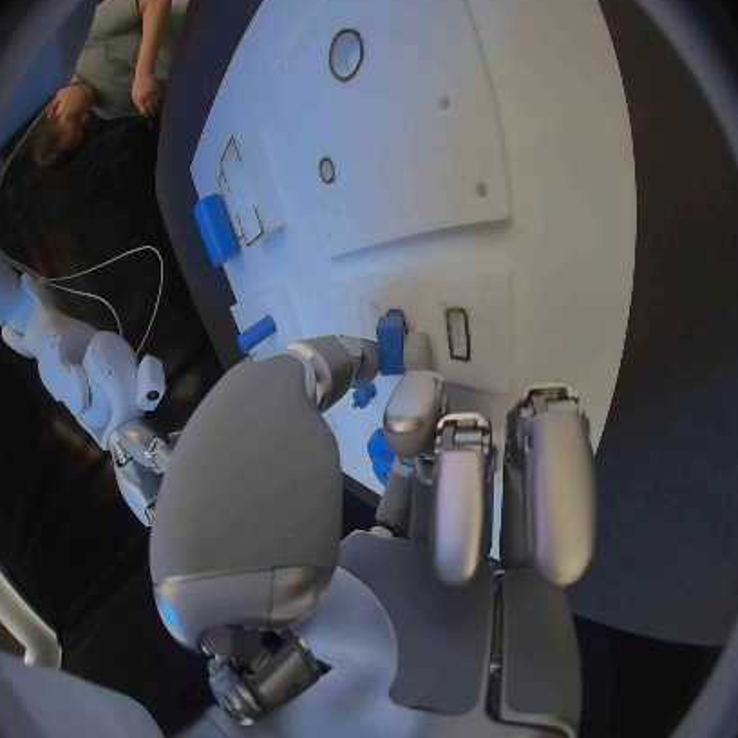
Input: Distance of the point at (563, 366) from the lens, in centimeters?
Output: 9.2 centimeters
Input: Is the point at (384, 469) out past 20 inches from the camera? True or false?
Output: False
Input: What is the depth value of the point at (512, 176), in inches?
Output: 2.9 inches
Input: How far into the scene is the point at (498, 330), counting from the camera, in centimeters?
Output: 10.2 centimeters
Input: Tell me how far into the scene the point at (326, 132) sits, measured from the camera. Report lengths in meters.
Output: 0.109 meters
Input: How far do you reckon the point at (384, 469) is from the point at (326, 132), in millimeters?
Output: 196 millimeters
